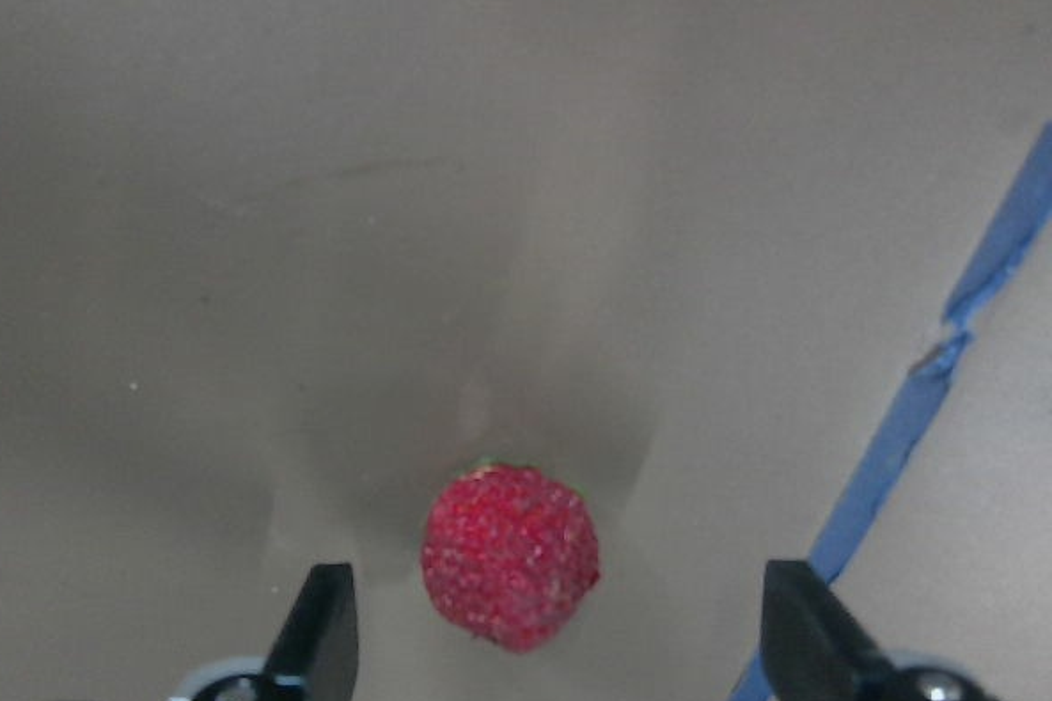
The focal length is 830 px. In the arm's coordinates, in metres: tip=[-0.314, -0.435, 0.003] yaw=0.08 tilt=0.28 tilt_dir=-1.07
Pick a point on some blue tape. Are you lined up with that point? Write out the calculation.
Blue tape: pixel (1022, 215)
Spot straight below the gripper: (550, 565)
Error right in the picture ≈ 0.082 m
Error up in the picture ≈ 0.068 m
Picture right, in the arm's axes = (cos(yaw), sin(yaw)) = (cos(0.08), sin(0.08)) = (0.997, 0.080)
Picture up, in the arm's axes = (-sin(yaw), cos(yaw)) = (-0.080, 0.997)
Move = error right × picture right + error up × picture up = 0.082 × (0.997, 0.080) + 0.068 × (-0.080, 0.997) = (0.076, 0.074) m
New position = tip + move = (-0.314, -0.435) + (0.076, 0.074) = (-0.238, -0.361) m
Distance to move = √(0.076² + 0.074²) = 0.106 m
Lined up (within 0.02 m)? 0.106 ≥ 0.02, so no
